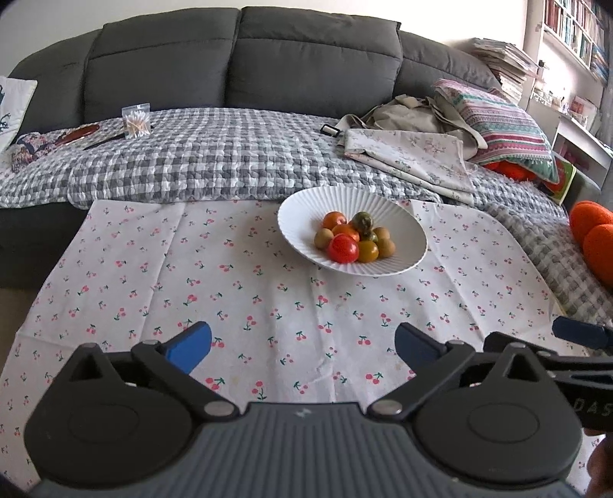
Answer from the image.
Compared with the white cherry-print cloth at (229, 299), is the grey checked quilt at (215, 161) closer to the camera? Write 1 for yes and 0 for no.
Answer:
0
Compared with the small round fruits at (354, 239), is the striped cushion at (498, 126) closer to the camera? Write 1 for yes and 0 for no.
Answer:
0
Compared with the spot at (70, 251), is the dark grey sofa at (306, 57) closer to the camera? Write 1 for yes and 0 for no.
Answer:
0
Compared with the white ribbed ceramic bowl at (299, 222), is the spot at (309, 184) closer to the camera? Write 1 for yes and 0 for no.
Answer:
0
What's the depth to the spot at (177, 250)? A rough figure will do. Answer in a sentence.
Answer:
From the viewpoint of this photo, the spot at (177, 250) is 37 centimetres away.
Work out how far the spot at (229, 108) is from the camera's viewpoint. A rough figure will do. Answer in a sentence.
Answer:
Relative to the camera, the spot at (229, 108) sits at a depth of 84 centimetres.
